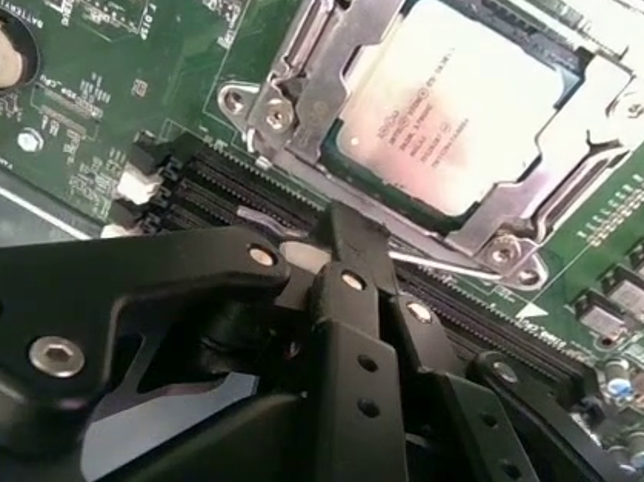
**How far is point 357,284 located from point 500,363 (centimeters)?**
Around 3.3 centimeters

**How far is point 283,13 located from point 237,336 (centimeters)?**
Around 8.5 centimeters

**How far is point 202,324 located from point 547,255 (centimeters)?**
Around 10.5 centimeters

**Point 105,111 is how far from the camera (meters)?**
Around 0.178 meters

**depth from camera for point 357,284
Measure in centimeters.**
Around 12.6 centimeters

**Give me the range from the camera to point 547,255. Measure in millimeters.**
Around 170 millimeters

